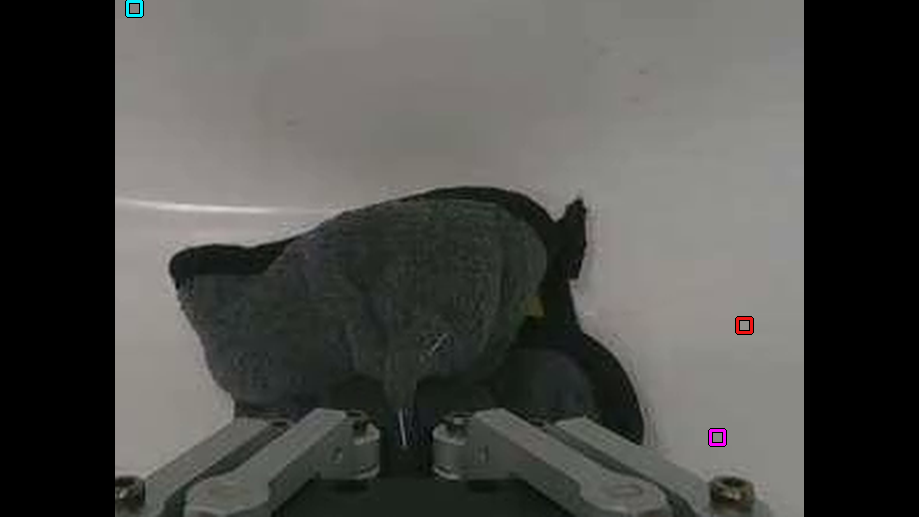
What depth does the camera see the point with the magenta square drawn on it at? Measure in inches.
9.0 inches
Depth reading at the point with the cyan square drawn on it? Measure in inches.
9.3 inches
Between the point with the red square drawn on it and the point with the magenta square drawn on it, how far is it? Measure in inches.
1.1 inches
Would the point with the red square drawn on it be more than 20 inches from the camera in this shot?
No
